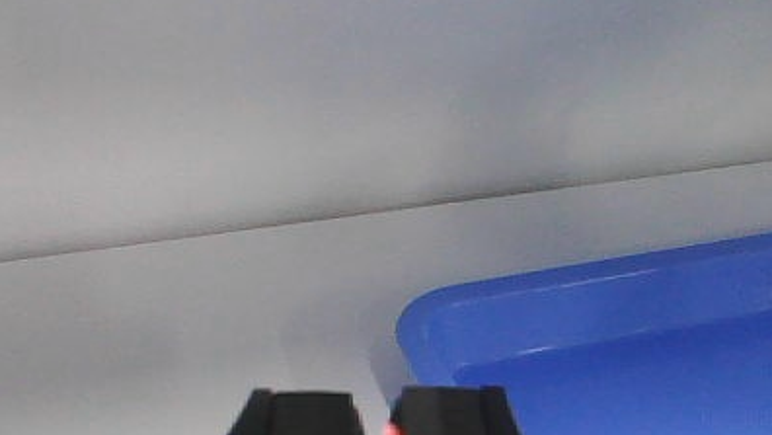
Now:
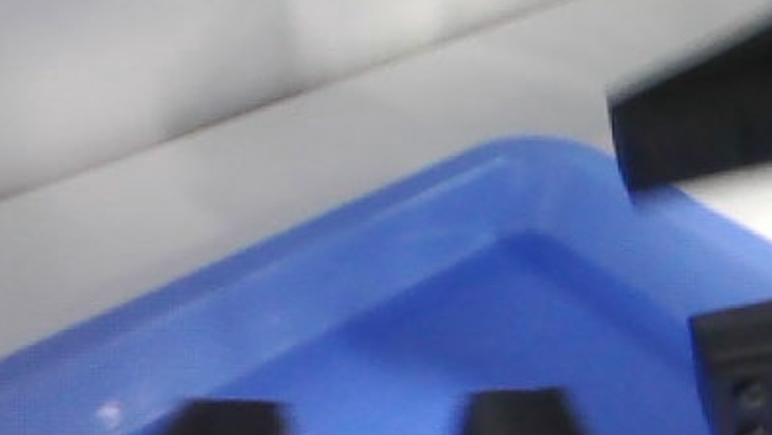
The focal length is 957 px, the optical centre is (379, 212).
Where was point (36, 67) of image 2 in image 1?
[598, 101]
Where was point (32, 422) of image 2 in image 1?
[616, 298]
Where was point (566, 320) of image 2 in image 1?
out of view
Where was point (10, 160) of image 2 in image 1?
[561, 160]
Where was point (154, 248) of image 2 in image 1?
[662, 233]
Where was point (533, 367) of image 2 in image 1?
out of view
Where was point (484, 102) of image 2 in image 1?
out of view
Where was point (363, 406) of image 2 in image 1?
out of view
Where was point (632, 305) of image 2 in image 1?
out of view
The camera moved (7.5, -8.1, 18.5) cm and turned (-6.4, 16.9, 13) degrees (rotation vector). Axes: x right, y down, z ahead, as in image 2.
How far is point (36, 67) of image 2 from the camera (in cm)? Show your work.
Match in image 1: (598, 101)
Lens distortion: small
Without the rotation = (598, 101) rotated by (6.4, -16.9, -13) degrees = (273, -21)
Parallax in x = 273 − 36 = 237 px
Pixels from centre = 273 − 379 = -106 px
Depth = (focal length × move right − pixels from centre × move ahead) ÷ parallax = (957 × 7.5 − (-106) × 18.5) ÷ 237 = (7177.5 − (-1961)) ÷ 237 = 9138.5 ÷ 237 = 38.6 cm
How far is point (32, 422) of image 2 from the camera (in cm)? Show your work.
Match in image 1: (616, 298)
Lens distortion: small
Without the rotation = (616, 298) rotated by (6.4, -16.9, -13) degrees = (332, 168)
Parallax in x = 332 − 32 = 300 px
Pixels from centre = 332 − 379 = -47 px
Depth = (focal length × move right − pixels from centre × move ahead) ÷ parallax = (957 × 7.5 − (-47) × 18.5) ÷ 300 = (7177.5 − (-869.5)) ÷ 300 = 8047 ÷ 300 = 26.8 cm
